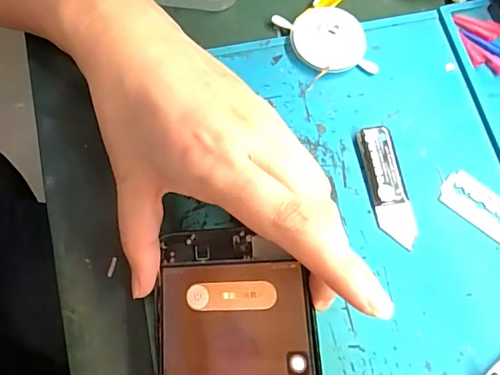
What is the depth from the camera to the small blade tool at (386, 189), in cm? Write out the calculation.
Edge pixels: (371, 127), (407, 250)
Actual span across the line of sight ~ 7.0 cm
Span in pixels = sqrt((407 - 371)**2 + (250 - 127)**2) = 128 px
Focal length ~ 460 px
Depth = focal length * actual span / span in pixels = 460 * 7.0 / 128 = 25.2 cm
